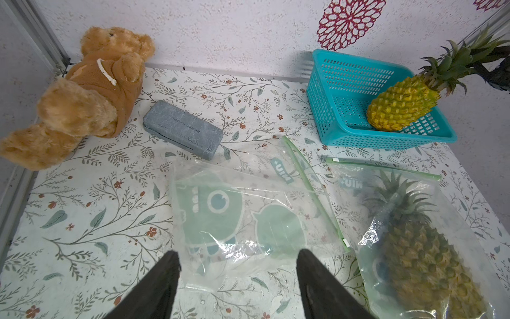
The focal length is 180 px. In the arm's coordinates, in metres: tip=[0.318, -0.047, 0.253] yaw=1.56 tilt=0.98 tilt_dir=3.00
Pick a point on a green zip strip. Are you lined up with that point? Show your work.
Green zip strip: pixel (289, 143)
Spot straight below the gripper: (214, 261)
Offset right in the picture ≈ 0.169 m
Offset up in the picture ≈ 0.246 m
Picture right, in the arm's axes = (cos(yaw), sin(yaw)) = (cos(1.56), sin(1.56)) = (0.011, 1.000)
Picture up, in the arm's axes = (-sin(yaw), cos(yaw)) = (-1.000, 0.011)
Move = offset right × picture right + offset up × picture up = 0.169 × (0.011, 1.000) + 0.246 × (-1.000, 0.011) = (-0.244, 0.172) m
Target = tip + move = (0.318, -0.047) + (-0.244, 0.172) = (0.074, 0.125) m
Distance to move = √((-0.244)² + 0.172²) = 0.299 m
Lined up (within 0.02 m)? 0.299 ≥ 0.02, so no
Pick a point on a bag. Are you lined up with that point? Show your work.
Bag: pixel (247, 219)
Spot straight below the gripper: (214, 261)
Offset right in the picture ≈ 0.057 m
Offset up in the picture ≈ 0.066 m
Picture right, in the arm's axes = (cos(yaw), sin(yaw)) = (cos(1.56), sin(1.56)) = (0.011, 1.000)
Picture up, in the arm's axes = (-sin(yaw), cos(yaw)) = (-1.000, 0.011)
Move = offset right × picture right + offset up × picture up = 0.057 × (0.011, 1.000) + 0.066 × (-1.000, 0.011) = (-0.065, 0.058) m
Target = tip + move = (0.318, -0.047) + (-0.065, 0.058) = (0.253, 0.011) m
Distance to move = √((-0.065)² + 0.058²) = 0.087 m
Lined up (within 0.02 m)? 0.087 ≥ 0.02, so no
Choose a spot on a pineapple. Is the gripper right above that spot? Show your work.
Pineapple: pixel (433, 284)
Spot straight below the gripper: (214, 261)
Offset right in the picture ≈ 0.329 m
Offset up in the picture ≈ -0.029 m
Picture right, in the arm's axes = (cos(yaw), sin(yaw)) = (cos(1.56), sin(1.56)) = (0.011, 1.000)
Picture up, in the arm's axes = (-sin(yaw), cos(yaw)) = (-1.000, 0.011)
Move = offset right × picture right + offset up × picture up = 0.329 × (0.011, 1.000) + (-0.029) × (-1.000, 0.011) = (0.033, 0.329) m
Target = tip + move = (0.318, -0.047) + (0.033, 0.329) = (0.351, 0.282) m
Distance to move = √(0.033² + 0.329²) = 0.331 m
Lined up (within 0.02 m)? 0.331 ≥ 0.02, so no
